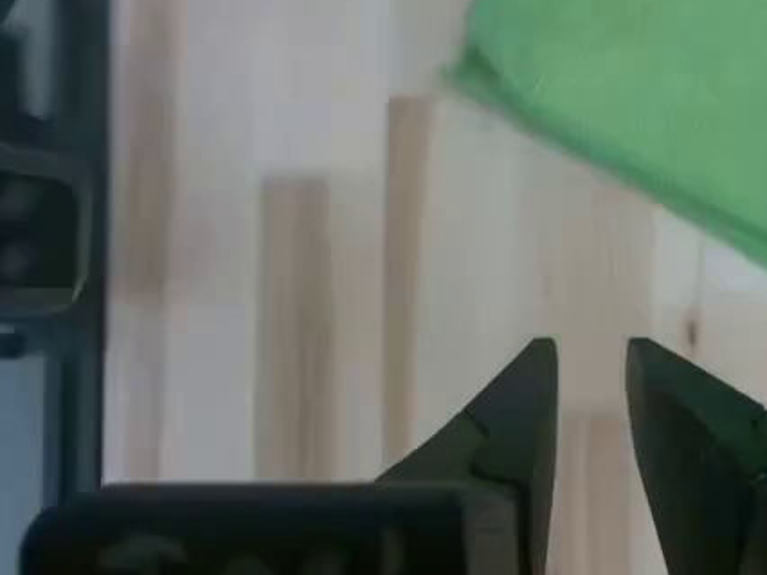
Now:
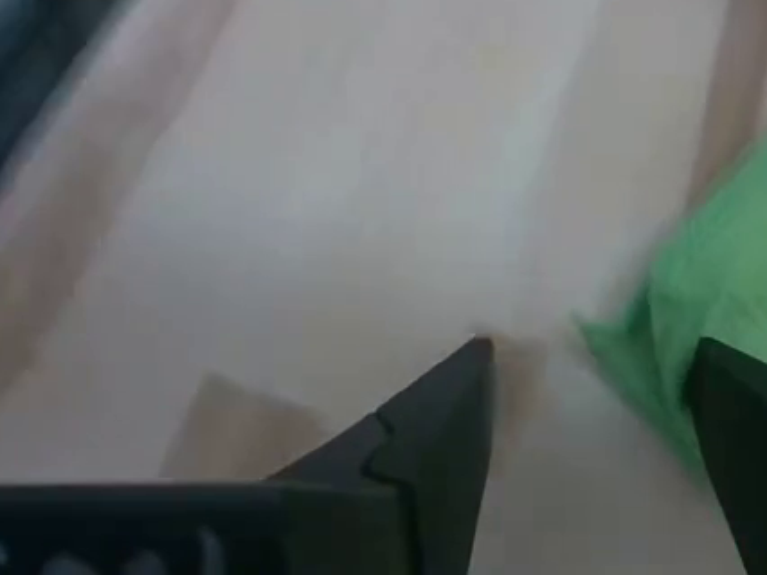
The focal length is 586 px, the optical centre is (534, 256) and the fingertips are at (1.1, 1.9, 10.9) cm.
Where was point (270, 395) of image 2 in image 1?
[302, 171]
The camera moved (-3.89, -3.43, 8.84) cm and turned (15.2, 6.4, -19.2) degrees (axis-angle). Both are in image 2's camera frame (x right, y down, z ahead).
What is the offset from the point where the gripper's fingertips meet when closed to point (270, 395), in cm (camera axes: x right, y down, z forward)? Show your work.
In image 1: (302, 171)
Lens distortion: small
Without the rotation = (302, 171) rotated by (-15.2, -6.4, 19.2) degrees = (246, 239)
Disparity in y = 239 - 395 = -156 px
Pixels from centre = 239 - 256 = -17 px
Depth = (focal length * move down - pixels from centre * move ahead) / disparity = (586 * (-3.43) - (-17) * 8.84) / (-156) = (-2009.98 - (-150.28)) / (-156) = -1859.7 / (-156) = 11.9 cm
Right of the camera = (x - centre x) * depth / focal length = (270 - 534) * 11.9 / 586 = -5.4 cm
Down from the camera = (y - centre y) * depth / focal length = (395 - 256) * 11.9 / 586 = 2.8 cm
Offset = (right, down, depth) - fingertips = (-5.4, 2.8, 11.9) - (1.1, 1.9, 10.9) = (-6.5, 0.9, 1.0) cm
Would closing now pinch that exact spot? no
